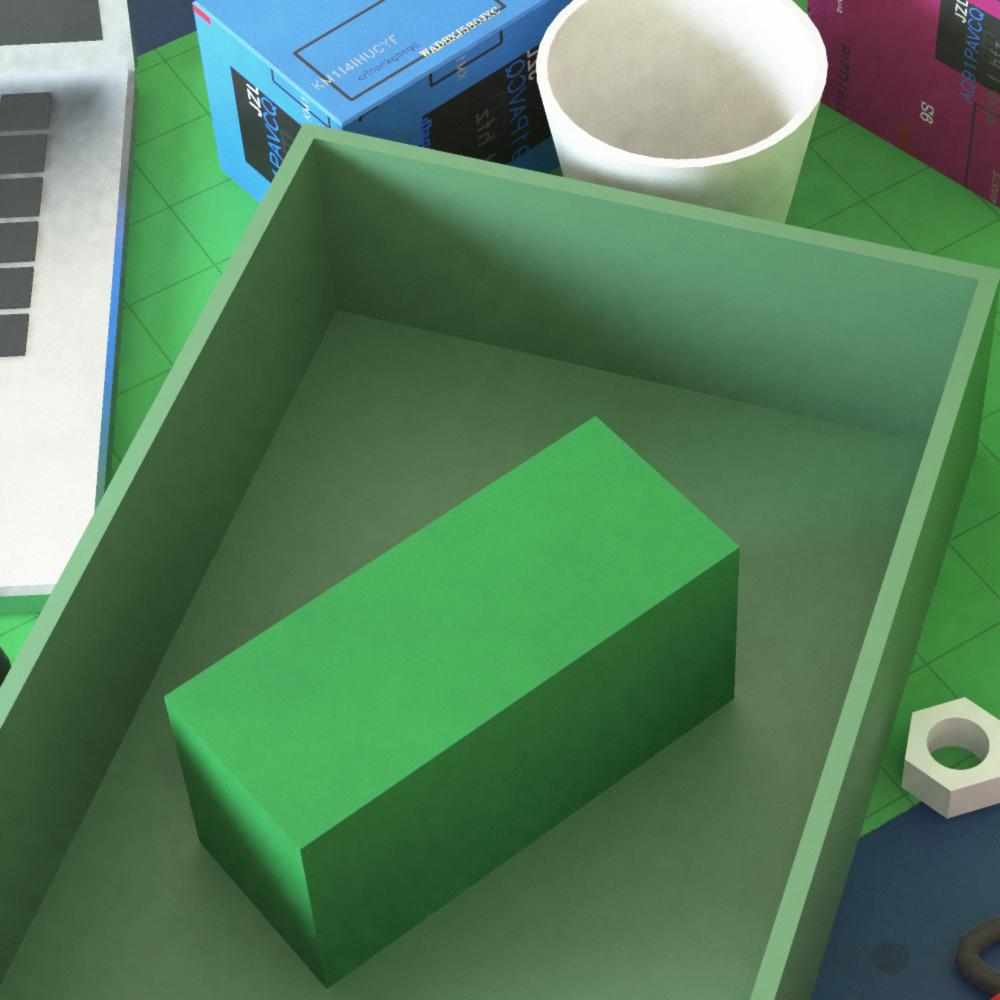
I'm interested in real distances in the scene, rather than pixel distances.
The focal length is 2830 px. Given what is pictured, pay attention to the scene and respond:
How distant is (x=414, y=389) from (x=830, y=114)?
17.2cm

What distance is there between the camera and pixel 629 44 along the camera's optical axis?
841mm

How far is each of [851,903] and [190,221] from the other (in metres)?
0.310

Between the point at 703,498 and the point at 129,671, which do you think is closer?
the point at 129,671

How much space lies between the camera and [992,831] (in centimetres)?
73.3

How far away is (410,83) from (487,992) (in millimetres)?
266

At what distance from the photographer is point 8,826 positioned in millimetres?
694

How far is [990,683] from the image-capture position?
0.760 metres

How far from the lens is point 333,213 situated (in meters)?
0.817

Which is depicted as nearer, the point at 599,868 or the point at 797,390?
the point at 599,868

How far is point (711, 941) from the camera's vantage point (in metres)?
0.712

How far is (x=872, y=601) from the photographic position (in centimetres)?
77.5

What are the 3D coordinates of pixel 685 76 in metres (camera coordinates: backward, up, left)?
(-0.852, 0.128, -0.056)

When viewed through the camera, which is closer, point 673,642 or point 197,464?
point 673,642

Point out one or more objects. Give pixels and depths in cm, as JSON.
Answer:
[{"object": "nut", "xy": [945, 781], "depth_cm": 72.6}]

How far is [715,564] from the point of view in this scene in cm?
70.2

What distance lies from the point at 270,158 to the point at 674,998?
11.70 inches

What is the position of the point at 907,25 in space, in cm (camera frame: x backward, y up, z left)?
(-84.6, 14.2, -12.2)
